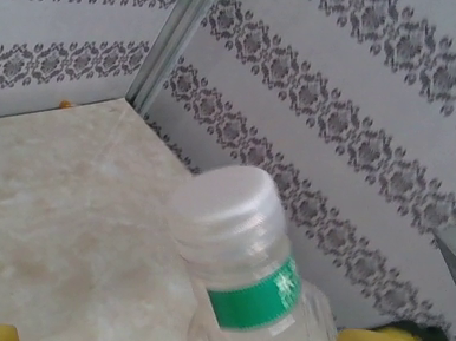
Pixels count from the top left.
> How broad is the white cap at (225, 212)?
1. 1.8 centimeters 2. 3.8 centimeters
2
> What depth would a depth sensor at the camera report for the white cap at (225, 212)?
1. 68.8 centimeters 2. 15.1 centimeters 3. 7.1 centimeters 4. 32.2 centimeters
2
